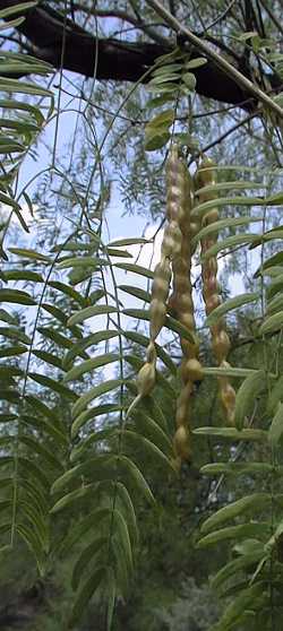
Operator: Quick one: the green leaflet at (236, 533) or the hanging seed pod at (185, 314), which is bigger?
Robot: the hanging seed pod
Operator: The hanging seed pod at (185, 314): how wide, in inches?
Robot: 0.4 in
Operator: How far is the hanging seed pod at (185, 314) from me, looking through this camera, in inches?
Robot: 30.1 in
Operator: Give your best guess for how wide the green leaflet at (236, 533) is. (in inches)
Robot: 0.3 in
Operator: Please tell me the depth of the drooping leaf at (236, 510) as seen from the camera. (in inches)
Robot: 29.5 in
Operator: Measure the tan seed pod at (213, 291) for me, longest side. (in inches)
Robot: 5.6 in
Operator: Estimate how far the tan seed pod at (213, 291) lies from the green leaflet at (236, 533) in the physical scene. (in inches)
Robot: 5.3 in
